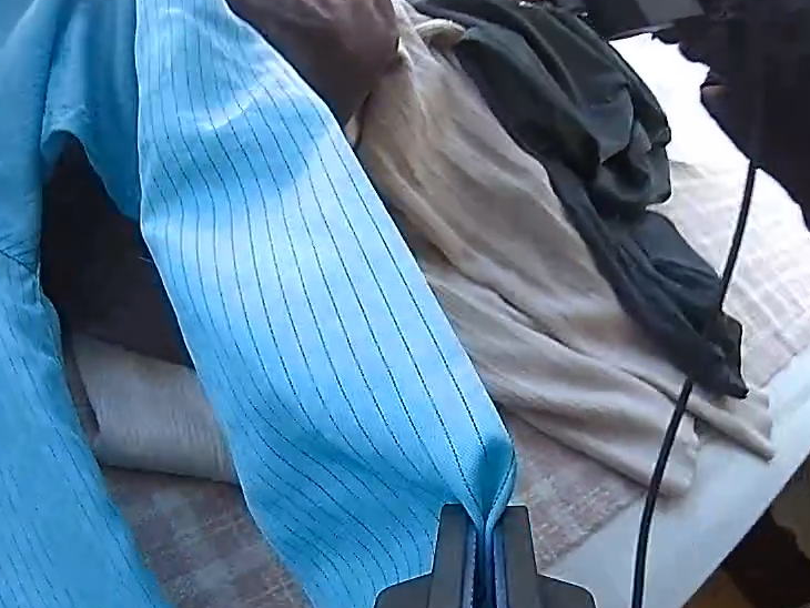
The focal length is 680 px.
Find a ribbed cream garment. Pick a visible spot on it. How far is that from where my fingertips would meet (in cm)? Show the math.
Where the fingertips would meet: at (487, 522), depth ≈ 13.1 cm
Ribbed cream garment: at (525, 296), depth ≈ 43.8 cm
Ahead = object depth - fingertip depth = 43.8 - 13.1 = 30.7 cm
Right of the fingertips ≈ 2.4 cm
Down from the fingertips ≈ -6.5 cm
Straight-line distance = √(ahead² + right² + down²) = √(30.7² + 2.4² + (-6.5)²) = 31.5 cm
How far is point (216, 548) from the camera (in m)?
0.281
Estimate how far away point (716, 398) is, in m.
0.489
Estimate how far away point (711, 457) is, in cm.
46.9
